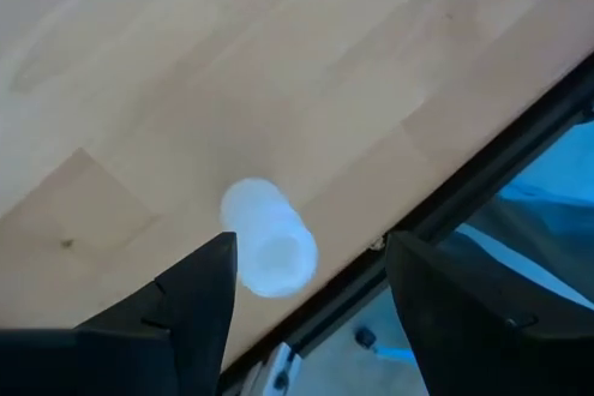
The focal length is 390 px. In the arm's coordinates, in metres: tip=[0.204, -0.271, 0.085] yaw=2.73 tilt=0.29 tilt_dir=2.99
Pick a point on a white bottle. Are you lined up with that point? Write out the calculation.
White bottle: at (268, 237)
Where the gripper would land: (242, 173)
Gap right in the picture ≈ -0.002 m
Gap up in the picture ≈ -0.011 m
Picture right, in the arm's axes = (cos(yaw), sin(yaw)) = (cos(2.73), sin(2.73)) = (-0.916, 0.400)
Picture up, in the arm's axes = (-sin(yaw), cos(yaw)) = (-0.400, -0.916)
Move = gap right * picture right + gap up * picture up = -0.002 * (-0.916, 0.400) + (-0.011) * (-0.400, -0.916) = (0.006, 0.009) m
Target = tip + move = (0.204, -0.271) + (0.006, 0.009) = (0.210, -0.262) m
Length of the move = sqrt(0.006^2 + 0.009^2) = 0.011 m
Lined up (within 0.02 m)? 0.011 < 0.02, so yes
